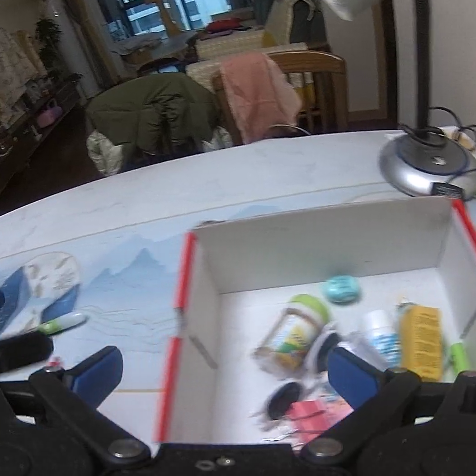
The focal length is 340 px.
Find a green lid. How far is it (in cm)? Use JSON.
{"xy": [310, 301], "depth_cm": 32.0}
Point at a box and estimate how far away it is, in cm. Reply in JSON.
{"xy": [418, 250], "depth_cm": 33.4}
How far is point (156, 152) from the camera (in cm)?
134.0
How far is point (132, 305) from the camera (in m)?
0.442
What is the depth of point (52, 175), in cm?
274.4
